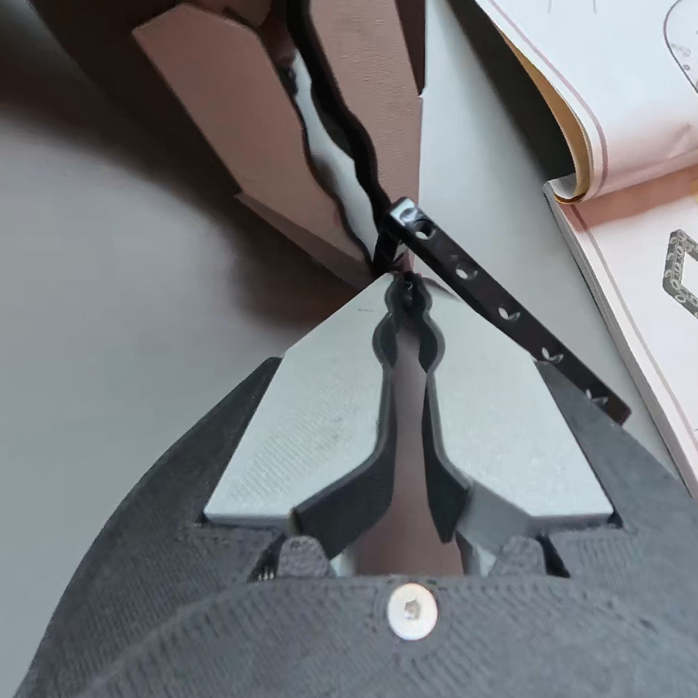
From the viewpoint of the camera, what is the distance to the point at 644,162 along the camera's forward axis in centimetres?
14.7

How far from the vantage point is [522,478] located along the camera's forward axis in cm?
6.8

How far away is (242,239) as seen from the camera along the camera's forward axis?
0.565 ft

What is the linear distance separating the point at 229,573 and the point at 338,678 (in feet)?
0.069

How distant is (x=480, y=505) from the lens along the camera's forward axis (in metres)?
0.067

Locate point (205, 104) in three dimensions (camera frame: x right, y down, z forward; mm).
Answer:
(-35, -62, 109)

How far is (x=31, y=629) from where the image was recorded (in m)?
0.151

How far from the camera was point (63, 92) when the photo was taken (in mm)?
183

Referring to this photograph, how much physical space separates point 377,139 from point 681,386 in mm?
153

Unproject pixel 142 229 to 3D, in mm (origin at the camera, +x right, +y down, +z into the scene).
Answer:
(-77, -47, 173)

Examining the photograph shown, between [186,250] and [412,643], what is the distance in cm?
15.7

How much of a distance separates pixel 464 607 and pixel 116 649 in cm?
4.1

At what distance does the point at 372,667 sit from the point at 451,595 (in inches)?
0.45

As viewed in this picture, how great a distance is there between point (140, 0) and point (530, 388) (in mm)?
120

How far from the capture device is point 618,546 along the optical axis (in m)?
0.058

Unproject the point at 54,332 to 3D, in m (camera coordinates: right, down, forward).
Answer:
(-0.101, -0.007, 0.167)

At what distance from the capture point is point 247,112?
4.41 inches

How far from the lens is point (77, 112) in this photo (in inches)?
7.14
